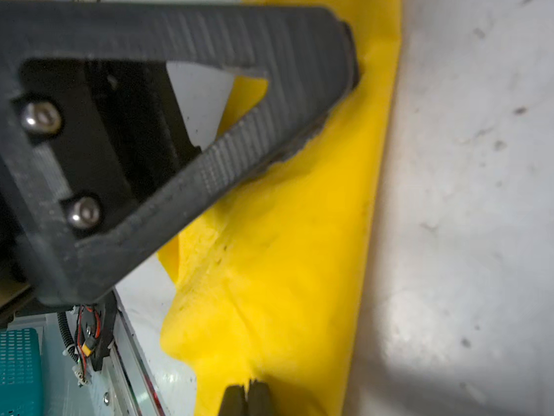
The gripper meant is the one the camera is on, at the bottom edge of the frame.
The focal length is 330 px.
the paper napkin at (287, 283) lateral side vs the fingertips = right
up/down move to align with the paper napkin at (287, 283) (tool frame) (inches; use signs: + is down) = -1.3
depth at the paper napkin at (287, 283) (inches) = 3.4
